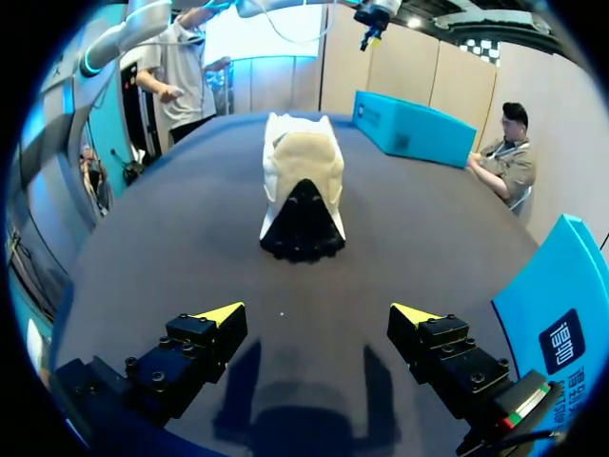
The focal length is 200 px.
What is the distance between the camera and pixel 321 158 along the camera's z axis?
0.510 feet

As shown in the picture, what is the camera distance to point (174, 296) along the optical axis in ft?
0.52

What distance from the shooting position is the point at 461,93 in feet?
4.96

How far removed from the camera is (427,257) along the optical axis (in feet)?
0.71

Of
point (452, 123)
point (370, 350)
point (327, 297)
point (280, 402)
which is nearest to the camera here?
point (280, 402)

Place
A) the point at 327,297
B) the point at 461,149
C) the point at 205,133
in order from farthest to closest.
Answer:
the point at 205,133
the point at 461,149
the point at 327,297

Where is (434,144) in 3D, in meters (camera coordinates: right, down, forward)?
(0.316, -0.243, 0.437)

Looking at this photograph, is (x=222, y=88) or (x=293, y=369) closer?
(x=293, y=369)

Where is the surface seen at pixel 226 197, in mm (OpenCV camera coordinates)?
(-138, -56, 280)

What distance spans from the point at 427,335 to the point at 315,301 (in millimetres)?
119

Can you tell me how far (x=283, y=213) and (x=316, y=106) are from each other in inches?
78.40

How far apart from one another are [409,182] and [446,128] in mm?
249

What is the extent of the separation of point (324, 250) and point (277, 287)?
6.2 cm

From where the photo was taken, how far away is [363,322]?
6.28 inches

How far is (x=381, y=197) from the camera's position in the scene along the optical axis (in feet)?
1.00

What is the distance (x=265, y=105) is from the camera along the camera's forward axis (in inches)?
69.85

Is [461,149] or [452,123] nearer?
[452,123]

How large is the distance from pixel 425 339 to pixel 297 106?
2.16 metres

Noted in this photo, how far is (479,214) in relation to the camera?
0.31 m

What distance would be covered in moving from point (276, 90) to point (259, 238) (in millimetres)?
2079

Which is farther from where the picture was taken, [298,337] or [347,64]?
[347,64]

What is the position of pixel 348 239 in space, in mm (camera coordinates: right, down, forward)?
(36, 6, 232)

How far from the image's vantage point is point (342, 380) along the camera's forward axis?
12.2 cm
